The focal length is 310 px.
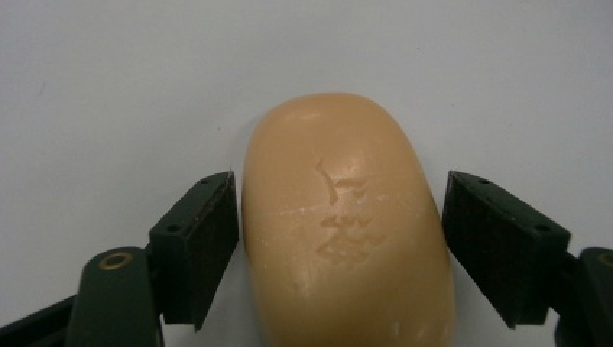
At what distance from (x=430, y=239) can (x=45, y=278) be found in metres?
0.125

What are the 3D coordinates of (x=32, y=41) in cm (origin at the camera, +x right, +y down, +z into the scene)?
(-12.8, -6.2, 14.6)

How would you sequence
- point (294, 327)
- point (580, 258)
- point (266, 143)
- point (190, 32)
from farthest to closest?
1. point (190, 32)
2. point (266, 143)
3. point (294, 327)
4. point (580, 258)

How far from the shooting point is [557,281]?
6.2 cm

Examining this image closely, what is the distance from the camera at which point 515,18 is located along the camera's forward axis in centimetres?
14.6

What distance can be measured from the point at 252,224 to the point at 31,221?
0.290 ft

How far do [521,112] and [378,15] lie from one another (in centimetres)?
7.6

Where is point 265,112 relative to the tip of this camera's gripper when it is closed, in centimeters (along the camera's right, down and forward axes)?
(-2.7, -3.3, 1.5)

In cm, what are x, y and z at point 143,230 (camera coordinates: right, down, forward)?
(-5.8, 2.0, 11.1)

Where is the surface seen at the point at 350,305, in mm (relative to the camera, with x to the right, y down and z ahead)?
(11, 33, 79)

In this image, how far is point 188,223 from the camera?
6.7 centimetres

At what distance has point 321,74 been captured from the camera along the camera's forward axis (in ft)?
0.444

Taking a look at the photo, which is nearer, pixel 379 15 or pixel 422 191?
pixel 422 191

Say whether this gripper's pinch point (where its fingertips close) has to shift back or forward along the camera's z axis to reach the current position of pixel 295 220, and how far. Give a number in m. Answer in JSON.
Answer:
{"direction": "back", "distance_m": 0.026}

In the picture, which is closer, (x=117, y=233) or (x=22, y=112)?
(x=117, y=233)

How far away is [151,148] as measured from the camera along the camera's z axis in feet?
0.404

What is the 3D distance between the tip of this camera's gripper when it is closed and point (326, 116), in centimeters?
2.9

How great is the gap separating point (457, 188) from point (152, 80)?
12.7 centimetres

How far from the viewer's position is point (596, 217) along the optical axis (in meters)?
0.110

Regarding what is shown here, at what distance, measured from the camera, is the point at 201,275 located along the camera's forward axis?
0.070 meters

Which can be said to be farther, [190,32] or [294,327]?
[190,32]

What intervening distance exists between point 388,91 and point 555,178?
0.070 m

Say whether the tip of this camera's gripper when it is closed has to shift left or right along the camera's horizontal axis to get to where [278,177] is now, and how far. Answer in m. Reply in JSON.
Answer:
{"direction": "left", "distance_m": 0.018}

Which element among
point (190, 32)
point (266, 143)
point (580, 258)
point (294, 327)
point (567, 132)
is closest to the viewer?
point (580, 258)

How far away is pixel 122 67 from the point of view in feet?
0.455

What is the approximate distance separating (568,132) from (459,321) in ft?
0.287

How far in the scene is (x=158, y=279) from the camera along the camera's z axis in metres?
0.065
